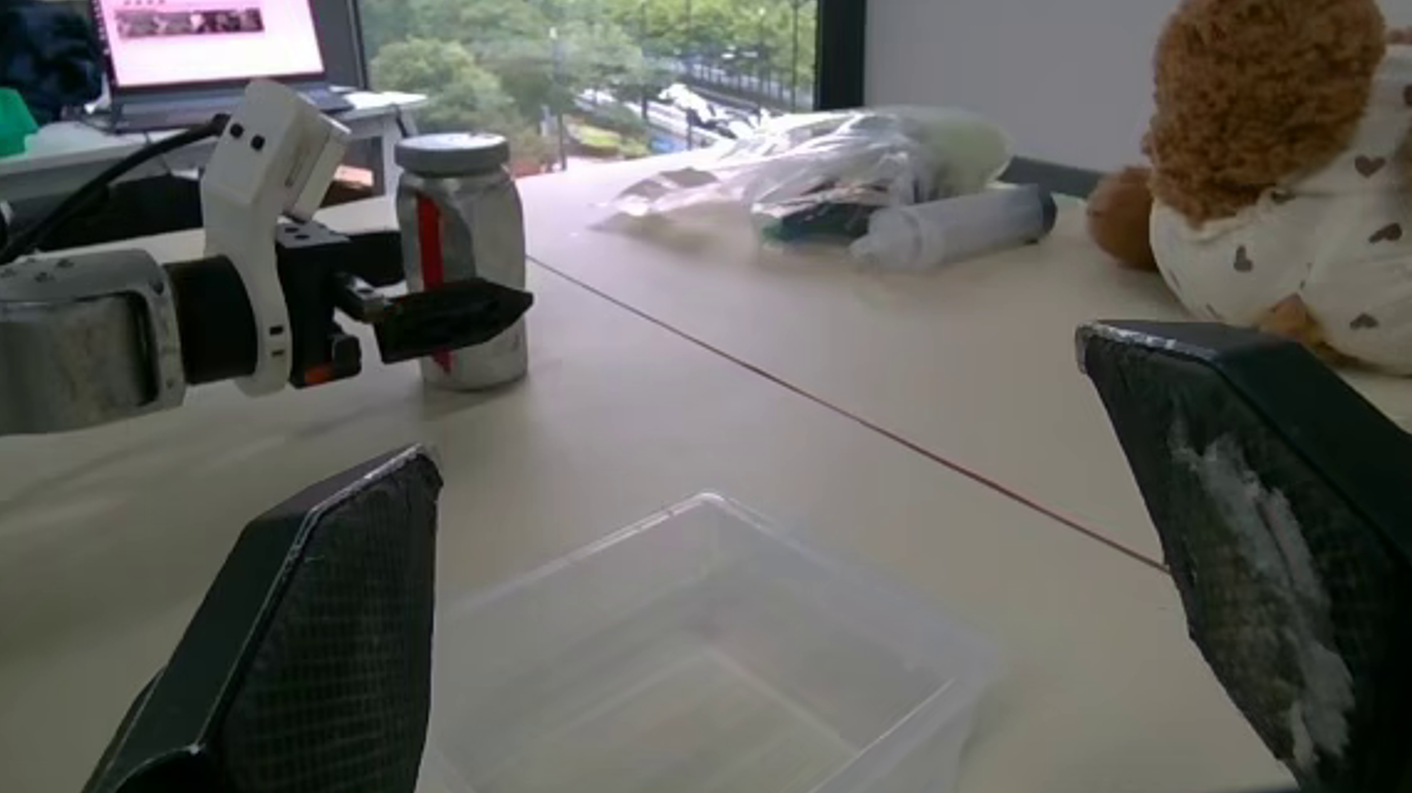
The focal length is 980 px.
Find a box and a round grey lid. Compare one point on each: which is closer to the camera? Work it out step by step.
Box: at (694, 702), depth ≈ 24.2 cm
Round grey lid: at (429, 152), depth ≈ 38.5 cm
Depths: 24.2 < 38.5
Closer to the camera: box
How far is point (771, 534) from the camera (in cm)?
30.4
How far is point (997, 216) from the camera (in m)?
0.557
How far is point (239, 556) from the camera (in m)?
0.074
